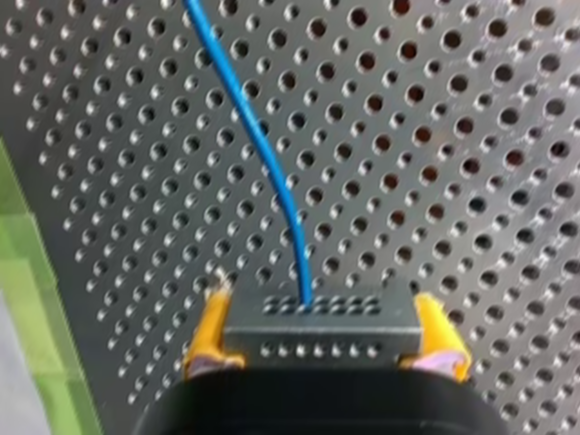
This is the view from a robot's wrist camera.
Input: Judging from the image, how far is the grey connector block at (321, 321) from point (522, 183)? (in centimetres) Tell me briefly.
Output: Close to 19.6 centimetres.
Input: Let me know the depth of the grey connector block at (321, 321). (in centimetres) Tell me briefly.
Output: 10.3 centimetres or so.
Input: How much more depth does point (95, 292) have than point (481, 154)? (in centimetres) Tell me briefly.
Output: Looks like 7.9 centimetres.
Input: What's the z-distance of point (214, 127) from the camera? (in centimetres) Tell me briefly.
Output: Approximately 29.2 centimetres.
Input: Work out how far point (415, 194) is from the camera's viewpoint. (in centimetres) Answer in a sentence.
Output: It's 28.1 centimetres away.
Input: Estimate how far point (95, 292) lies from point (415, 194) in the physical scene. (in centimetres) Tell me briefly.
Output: Just about 20.4 centimetres.
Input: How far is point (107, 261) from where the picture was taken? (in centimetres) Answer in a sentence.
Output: It's 33.3 centimetres away.
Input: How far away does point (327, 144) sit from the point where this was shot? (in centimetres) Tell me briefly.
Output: Roughly 28.0 centimetres.
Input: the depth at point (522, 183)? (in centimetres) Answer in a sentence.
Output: The depth is 26.3 centimetres.
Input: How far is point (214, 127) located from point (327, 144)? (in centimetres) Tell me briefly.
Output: roughly 6.1 centimetres
